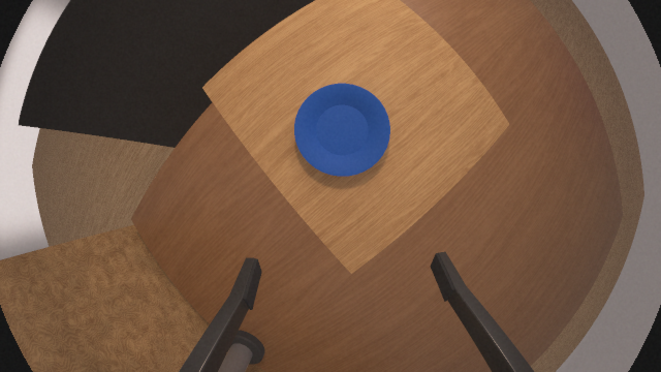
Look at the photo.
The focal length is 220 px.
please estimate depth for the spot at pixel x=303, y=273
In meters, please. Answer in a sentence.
The range from the camera to the spot at pixel x=303, y=273 is 0.337 meters.
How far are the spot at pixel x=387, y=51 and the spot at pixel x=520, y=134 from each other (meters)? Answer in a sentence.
The vector from the spot at pixel x=387, y=51 to the spot at pixel x=520, y=134 has a length of 0.307 meters.
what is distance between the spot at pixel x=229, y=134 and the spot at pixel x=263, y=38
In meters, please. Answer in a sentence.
Going straight from the spot at pixel x=229, y=134 to the spot at pixel x=263, y=38 covers 0.188 meters.
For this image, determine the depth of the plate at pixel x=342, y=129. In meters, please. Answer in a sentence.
In this image, the depth of the plate at pixel x=342, y=129 is roughly 0.320 meters.
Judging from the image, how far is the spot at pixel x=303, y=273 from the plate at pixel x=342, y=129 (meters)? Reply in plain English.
Straight-line distance, the spot at pixel x=303, y=273 to the plate at pixel x=342, y=129: 0.237 meters.
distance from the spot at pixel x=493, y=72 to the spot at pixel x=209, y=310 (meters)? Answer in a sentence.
The straight-line distance between the spot at pixel x=493, y=72 and the spot at pixel x=209, y=310 is 0.748 meters.
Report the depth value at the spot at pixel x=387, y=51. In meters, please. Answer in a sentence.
The spot at pixel x=387, y=51 lies at roughly 0.315 meters from the camera.
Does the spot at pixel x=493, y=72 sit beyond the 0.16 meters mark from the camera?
Yep
